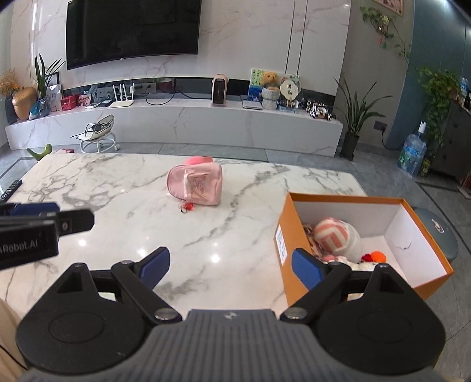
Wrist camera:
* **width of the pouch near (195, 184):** 127 mm
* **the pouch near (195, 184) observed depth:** 469 mm
